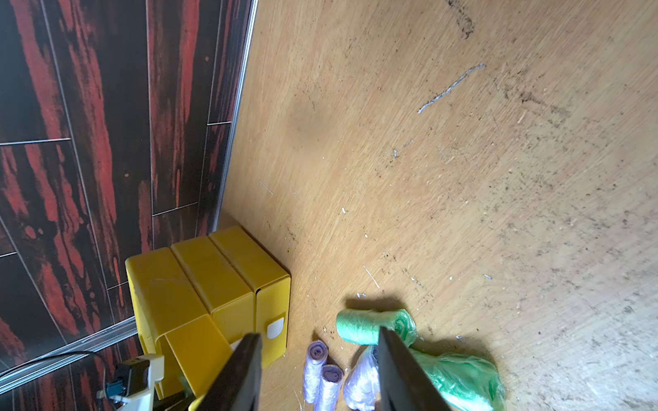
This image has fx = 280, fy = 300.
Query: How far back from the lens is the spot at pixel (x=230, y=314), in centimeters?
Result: 43.0 centimeters.
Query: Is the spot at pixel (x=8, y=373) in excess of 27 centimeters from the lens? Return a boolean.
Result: True
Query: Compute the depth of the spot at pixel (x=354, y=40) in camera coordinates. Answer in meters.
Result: 0.307 meters.
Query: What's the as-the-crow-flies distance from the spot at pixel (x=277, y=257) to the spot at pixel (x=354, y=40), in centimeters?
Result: 37.6 centimeters.
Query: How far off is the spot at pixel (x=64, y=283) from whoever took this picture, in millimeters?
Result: 594 millimeters.
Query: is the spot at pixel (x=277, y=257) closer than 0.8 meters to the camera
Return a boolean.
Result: True
